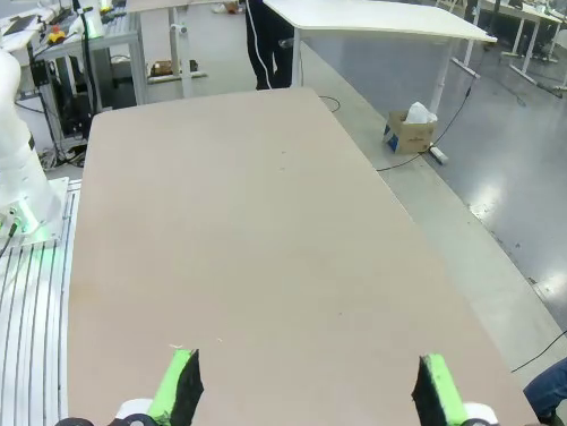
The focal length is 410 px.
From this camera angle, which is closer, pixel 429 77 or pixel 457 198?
pixel 457 198

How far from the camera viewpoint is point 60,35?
198.1cm

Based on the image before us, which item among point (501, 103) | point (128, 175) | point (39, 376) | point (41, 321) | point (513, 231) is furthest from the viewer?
point (501, 103)

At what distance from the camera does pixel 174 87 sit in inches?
130.11

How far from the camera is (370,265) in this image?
0.64 metres

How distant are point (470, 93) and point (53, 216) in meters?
3.68

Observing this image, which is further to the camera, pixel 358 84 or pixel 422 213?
pixel 358 84

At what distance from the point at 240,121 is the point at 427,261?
560mm

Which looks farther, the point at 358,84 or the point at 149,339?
the point at 358,84

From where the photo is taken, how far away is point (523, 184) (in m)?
2.42

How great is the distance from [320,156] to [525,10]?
427.9 cm

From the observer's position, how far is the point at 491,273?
183.2 cm

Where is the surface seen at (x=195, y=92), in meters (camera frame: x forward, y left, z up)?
(3.231, 0.735, 1.014)

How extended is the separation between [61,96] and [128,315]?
8.046 ft

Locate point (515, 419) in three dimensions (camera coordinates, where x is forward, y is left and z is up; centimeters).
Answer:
(43.1, -31.5, -27.4)

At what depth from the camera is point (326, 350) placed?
520 millimetres

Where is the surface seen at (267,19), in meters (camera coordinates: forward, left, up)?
(2.181, 0.091, 1.129)

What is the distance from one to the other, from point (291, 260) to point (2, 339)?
59.0 cm

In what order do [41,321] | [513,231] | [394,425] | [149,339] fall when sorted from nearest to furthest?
1. [394,425]
2. [149,339]
3. [41,321]
4. [513,231]

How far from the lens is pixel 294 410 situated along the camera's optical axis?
1.496ft

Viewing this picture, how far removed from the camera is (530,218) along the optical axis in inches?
85.08

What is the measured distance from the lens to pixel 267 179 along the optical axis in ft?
2.61

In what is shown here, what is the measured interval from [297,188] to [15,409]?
2.202 ft
